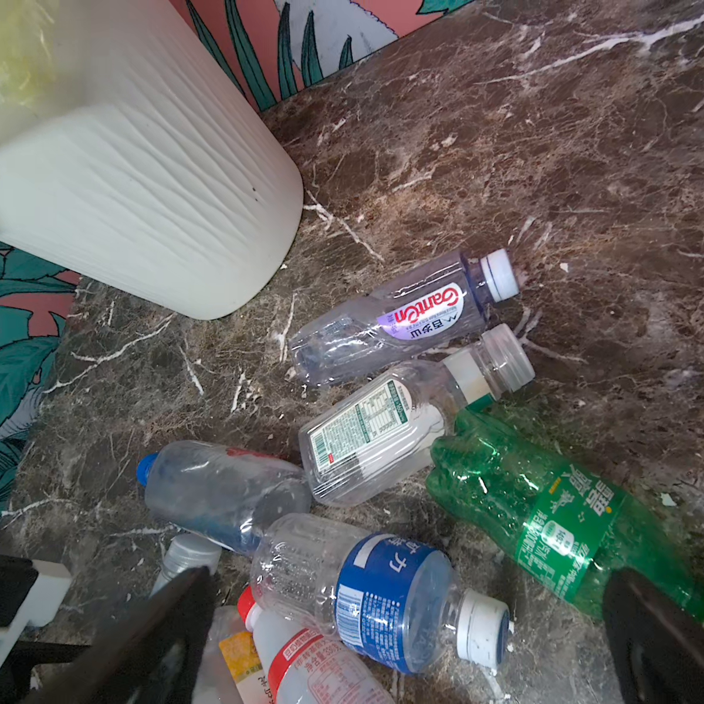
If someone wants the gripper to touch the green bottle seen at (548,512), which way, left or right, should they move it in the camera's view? right
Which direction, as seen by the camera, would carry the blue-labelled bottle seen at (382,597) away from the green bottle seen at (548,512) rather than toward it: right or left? left
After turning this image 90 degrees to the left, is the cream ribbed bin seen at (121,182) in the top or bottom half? bottom
